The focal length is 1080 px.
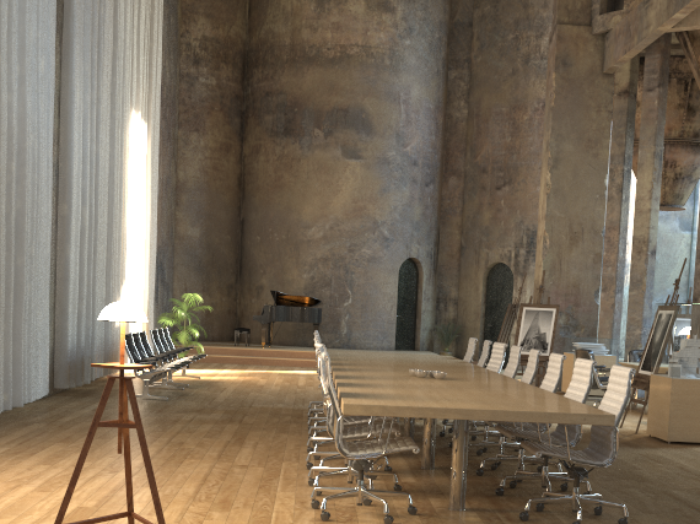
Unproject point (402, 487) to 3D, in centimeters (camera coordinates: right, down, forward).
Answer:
(38, 167, 785)

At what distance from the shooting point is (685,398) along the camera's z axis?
11.5 m

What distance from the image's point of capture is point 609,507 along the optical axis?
290 inches

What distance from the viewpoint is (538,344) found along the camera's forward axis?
17.7 metres

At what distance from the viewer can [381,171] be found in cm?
2608

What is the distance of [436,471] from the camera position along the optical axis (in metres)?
8.73

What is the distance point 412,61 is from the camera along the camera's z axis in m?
26.5

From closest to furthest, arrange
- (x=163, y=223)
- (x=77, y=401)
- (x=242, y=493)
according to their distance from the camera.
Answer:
(x=242, y=493)
(x=77, y=401)
(x=163, y=223)

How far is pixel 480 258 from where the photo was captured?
27.0 meters

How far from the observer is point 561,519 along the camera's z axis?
22.4 ft

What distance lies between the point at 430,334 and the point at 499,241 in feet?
9.59

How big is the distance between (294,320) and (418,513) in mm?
17527

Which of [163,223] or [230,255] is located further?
[230,255]

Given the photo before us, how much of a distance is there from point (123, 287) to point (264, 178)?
904 cm

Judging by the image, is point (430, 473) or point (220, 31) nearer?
point (430, 473)

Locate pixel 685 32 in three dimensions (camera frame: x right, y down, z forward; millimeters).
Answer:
(5300, -3585, 17424)

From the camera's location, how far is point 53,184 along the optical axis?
14003mm

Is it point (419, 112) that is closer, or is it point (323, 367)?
point (323, 367)

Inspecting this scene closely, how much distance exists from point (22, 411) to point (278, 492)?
17.9ft

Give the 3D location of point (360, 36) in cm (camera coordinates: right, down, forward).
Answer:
(27, -517, 2605)

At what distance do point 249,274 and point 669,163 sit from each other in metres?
10.6

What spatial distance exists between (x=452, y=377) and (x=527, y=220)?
57.6 feet

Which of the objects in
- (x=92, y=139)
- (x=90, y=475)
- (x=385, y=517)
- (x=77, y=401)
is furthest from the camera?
(x=92, y=139)
